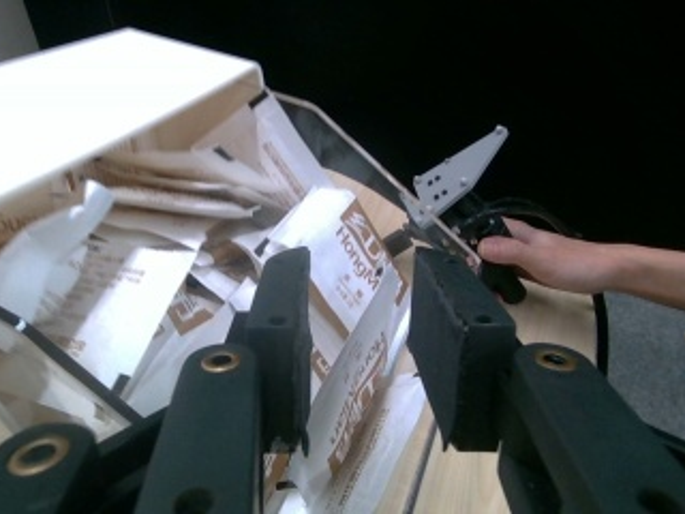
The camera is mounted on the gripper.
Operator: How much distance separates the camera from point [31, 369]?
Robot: 11.2 centimetres
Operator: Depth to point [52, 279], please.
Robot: 12.1 centimetres
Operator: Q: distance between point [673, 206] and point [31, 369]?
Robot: 84.5 centimetres
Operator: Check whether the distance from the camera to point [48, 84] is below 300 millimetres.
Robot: Yes
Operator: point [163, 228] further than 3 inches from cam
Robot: Yes
